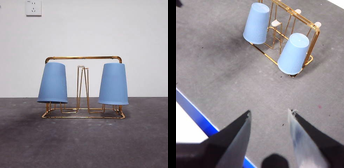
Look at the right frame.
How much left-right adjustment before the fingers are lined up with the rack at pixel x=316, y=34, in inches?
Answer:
The left-right offset of the rack at pixel x=316, y=34 with respect to the end effector is 4.6 inches to the right.
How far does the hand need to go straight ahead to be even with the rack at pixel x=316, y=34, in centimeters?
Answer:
The axial distance from the jaws to the rack at pixel x=316, y=34 is 33.0 centimeters.
